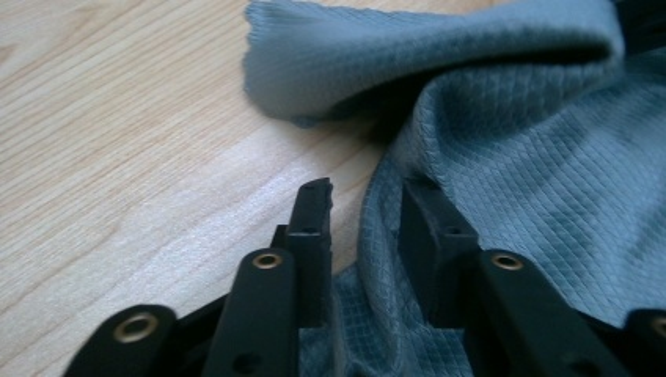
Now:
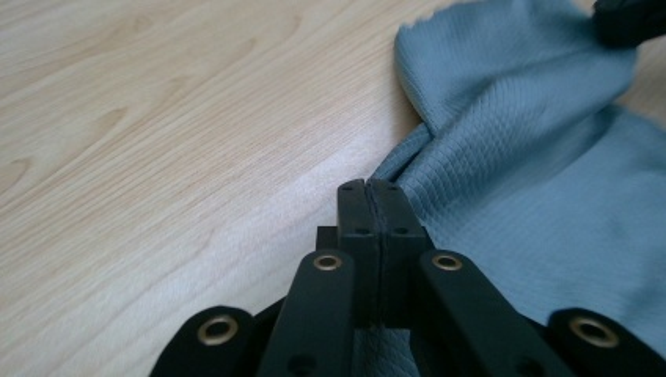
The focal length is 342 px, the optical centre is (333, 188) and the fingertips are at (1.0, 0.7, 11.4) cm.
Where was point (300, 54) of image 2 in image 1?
out of view
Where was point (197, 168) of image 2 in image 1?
[108, 127]
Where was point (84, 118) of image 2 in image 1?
out of view
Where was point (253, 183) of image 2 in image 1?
[183, 146]
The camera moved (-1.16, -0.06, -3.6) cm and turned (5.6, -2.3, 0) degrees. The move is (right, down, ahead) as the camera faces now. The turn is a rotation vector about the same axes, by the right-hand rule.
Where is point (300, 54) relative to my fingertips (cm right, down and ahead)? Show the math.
Same point in image 1: out of view, so can't triangulate
Depth by eye: about 20.1 cm
Right of the camera = (x - centre x) * depth / focal length = (300 - 333) * 20.1 / 342 = -1.9 cm
Down from the camera = (y - centre y) * depth / focal length = (54 - 188) * 20.1 / 342 = -7.9 cm
From the fingertips = (right, down, depth) - fingertips = (-1.9, -7.9, 20.1) - (1.0, 0.7, 11.4) = (-2.9, -8.6, 8.7) cm
Is that point where the fingertips would close? no
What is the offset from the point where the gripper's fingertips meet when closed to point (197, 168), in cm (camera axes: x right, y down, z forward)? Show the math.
Same point in image 1: (108, 127)
Lens distortion: small
Without the rotation = (108, 127) rotated by (-5.6, 2.3, 0) degrees = (130, 162)
Shift in x = 130 - 197 = -67 px
Pixels from centre = 130 - 333 = -203 px
Depth = (focal length * move right - pixels from centre * move ahead) / shift = (342 * (-1.16) - (-203) * (-3.6)) / (-67) = (-396.72 - 730.8) / (-67) = -1127.52 / (-67) = 16.8 cm
Right of the camera = (x - centre x) * depth / focal length = (197 - 333) * 16.8 / 342 = -6.7 cm
Down from the camera = (y - centre y) * depth / focal length = (168 - 188) * 16.8 / 342 = -1.0 cm
From the fingertips = (right, down, depth) - fingertips = (-6.7, -1.0, 16.8) - (1.0, 0.7, 11.4) = (-7.7, -1.7, 5.4) cm
Is that point where the fingertips would close? no
